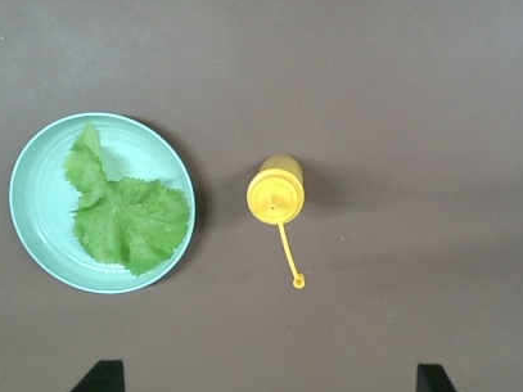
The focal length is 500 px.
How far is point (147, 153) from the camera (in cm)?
53.7
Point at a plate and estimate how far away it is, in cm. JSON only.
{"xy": [134, 152], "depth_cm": 53.8}
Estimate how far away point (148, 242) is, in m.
0.547
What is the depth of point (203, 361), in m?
0.595
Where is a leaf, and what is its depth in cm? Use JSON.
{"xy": [129, 220], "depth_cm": 54.3}
